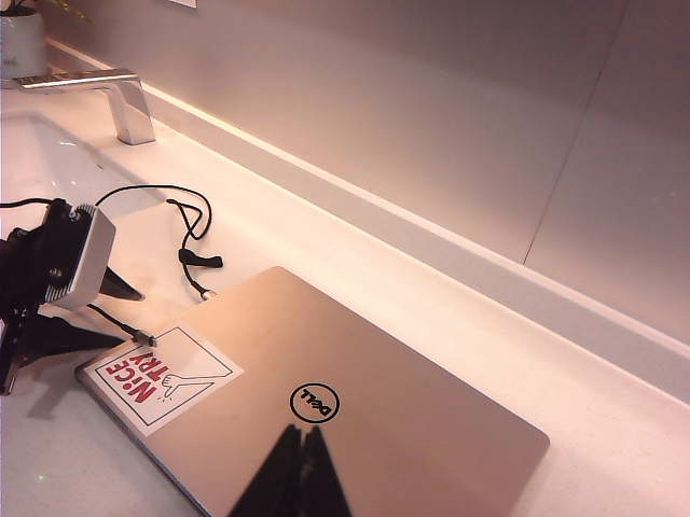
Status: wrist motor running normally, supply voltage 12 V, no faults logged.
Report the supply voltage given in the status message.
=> 12 V
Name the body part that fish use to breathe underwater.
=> Most fish breathe underwater using their gills.
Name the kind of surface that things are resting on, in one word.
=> countertop
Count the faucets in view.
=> one faucet
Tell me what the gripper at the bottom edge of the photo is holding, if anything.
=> nothing
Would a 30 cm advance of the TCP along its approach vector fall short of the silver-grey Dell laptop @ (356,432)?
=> No
